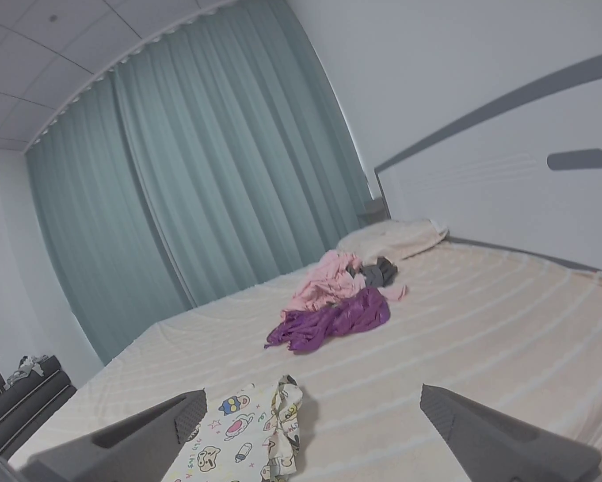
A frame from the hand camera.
[request] What's the depth of pixel (298, 188) in this frame?
[reply] 1.8 m
[request] How far from the camera would you say pixel (194, 233) is?
[reply] 1.8 m
[request] How much more remote from the camera is pixel (391, 151) than pixel (294, 387)?
[reply] 0.8 m
[request] Range to pixel (388, 450)?
[reply] 0.2 m
[request] Pixel (386, 162) — depth?
[reply] 1.3 m
[request] What's the range from the camera to pixel (105, 369)?
[reply] 0.9 m
